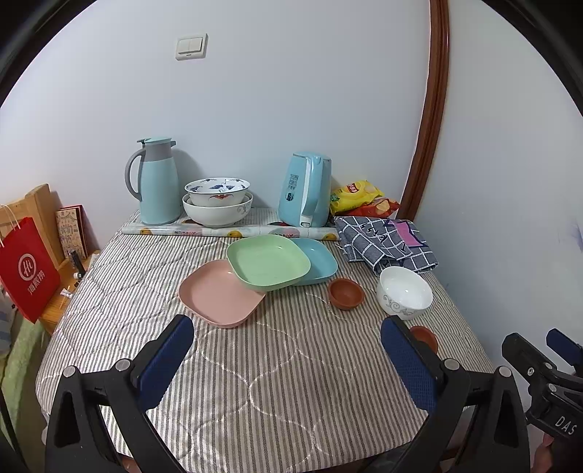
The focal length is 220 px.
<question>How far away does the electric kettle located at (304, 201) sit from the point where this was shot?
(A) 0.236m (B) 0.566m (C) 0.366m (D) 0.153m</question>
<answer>B</answer>
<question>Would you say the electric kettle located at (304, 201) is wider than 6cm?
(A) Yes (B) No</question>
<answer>A</answer>
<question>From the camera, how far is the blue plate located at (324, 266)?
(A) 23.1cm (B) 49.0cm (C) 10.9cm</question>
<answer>B</answer>
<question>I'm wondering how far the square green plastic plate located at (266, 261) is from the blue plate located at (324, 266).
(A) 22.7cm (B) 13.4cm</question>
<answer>B</answer>
